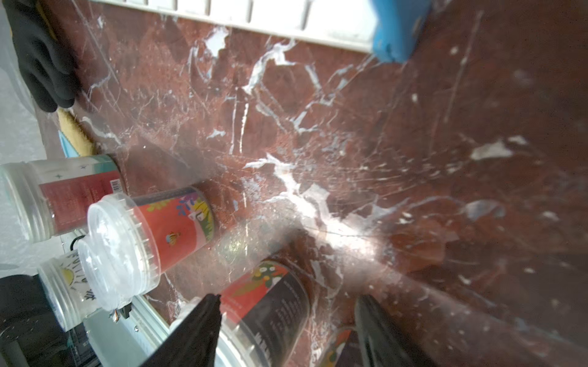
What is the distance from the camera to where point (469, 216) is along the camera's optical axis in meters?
0.085

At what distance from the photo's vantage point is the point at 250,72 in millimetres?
126

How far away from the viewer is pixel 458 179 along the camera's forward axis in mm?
84

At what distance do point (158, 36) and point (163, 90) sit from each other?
3.7 centimetres

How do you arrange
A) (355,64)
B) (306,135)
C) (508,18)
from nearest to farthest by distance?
(508,18)
(355,64)
(306,135)

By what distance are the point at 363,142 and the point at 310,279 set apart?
9.0 cm

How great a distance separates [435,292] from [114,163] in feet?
1.143

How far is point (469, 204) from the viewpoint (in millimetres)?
84

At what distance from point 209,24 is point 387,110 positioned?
12.3 cm

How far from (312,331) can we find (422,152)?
0.134 metres

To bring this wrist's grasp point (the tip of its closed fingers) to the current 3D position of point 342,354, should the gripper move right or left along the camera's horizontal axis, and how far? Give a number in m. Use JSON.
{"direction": "right", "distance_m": 0.029}

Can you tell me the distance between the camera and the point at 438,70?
79mm

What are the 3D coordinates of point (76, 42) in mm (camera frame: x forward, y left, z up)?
(247, 253, 160)

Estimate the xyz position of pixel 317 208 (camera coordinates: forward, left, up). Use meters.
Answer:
(0.122, -0.018, -0.013)

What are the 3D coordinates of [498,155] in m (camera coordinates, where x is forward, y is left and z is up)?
(0.076, -0.078, 0.010)

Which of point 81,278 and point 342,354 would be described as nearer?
point 342,354

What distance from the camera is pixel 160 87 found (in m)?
0.177

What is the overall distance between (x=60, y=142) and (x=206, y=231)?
0.415 meters

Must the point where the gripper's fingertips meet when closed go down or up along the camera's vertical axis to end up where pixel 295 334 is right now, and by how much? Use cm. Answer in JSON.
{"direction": "down", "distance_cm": 3.2}

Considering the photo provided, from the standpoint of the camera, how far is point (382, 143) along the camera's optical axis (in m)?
0.096

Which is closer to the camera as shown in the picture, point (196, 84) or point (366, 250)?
point (366, 250)

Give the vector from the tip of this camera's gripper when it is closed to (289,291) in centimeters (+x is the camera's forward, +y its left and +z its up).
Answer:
(3.6, -0.1, -1.2)

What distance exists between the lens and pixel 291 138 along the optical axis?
0.121 metres

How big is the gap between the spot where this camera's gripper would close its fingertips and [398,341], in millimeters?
46

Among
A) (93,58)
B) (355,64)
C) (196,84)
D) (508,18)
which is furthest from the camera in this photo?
(93,58)

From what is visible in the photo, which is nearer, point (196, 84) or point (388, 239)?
point (388, 239)

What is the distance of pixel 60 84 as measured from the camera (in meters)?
0.257
